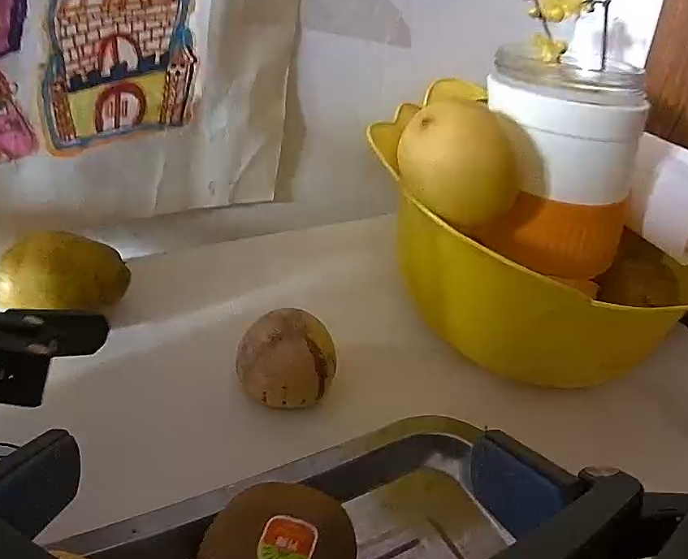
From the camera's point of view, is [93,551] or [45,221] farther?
[45,221]

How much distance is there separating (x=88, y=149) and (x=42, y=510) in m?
0.24

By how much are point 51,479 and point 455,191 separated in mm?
193

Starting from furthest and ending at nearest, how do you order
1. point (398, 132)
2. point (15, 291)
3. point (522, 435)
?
point (398, 132) → point (522, 435) → point (15, 291)

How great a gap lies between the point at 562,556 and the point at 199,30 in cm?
29.1

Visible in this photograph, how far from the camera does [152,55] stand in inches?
11.22

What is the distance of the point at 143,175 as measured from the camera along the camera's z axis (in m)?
0.33

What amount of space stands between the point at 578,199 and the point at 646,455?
5.71 inches

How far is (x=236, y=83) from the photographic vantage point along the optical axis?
31.7 centimetres

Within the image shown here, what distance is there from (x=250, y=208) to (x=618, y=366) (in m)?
0.24

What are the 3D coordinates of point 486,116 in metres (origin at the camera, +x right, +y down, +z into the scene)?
(0.060, -0.068, 0.244)

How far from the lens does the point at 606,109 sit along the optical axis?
248 mm

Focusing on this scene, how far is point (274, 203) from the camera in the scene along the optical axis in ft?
1.26

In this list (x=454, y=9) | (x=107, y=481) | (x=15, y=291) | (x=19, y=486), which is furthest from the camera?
(x=454, y=9)

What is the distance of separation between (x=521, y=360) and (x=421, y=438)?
65mm

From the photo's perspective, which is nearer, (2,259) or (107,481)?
(107,481)

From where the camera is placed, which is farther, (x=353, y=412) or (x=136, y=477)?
(x=353, y=412)

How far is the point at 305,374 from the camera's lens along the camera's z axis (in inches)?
10.77

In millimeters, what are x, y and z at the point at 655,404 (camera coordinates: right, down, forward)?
(187, 72, 322)

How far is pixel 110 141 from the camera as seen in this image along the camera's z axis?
0.30 meters

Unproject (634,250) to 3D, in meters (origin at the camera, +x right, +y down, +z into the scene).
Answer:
(0.168, -0.017, 0.321)

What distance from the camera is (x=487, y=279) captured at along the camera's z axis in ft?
0.86

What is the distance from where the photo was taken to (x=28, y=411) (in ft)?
0.86
